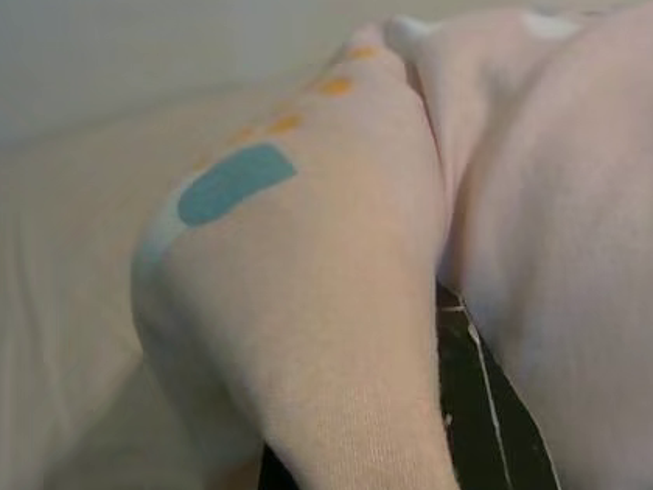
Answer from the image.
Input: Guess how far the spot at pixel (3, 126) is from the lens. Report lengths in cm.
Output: 84.4cm
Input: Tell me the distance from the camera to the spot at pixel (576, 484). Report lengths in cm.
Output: 7.3cm
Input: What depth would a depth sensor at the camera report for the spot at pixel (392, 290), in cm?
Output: 7.2cm
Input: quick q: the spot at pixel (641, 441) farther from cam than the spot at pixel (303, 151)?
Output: No
